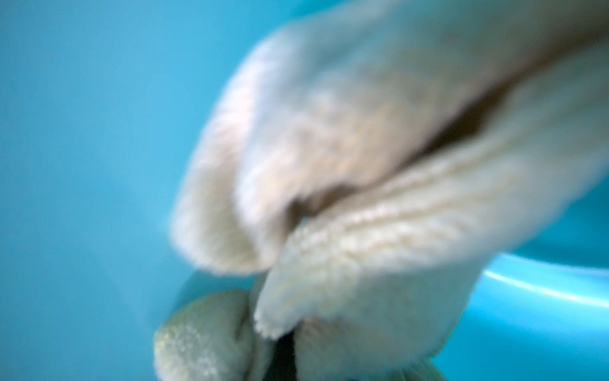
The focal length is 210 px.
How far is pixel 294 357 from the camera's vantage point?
2.69 inches

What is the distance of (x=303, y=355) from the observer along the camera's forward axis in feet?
0.210

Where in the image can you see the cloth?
[363,165]
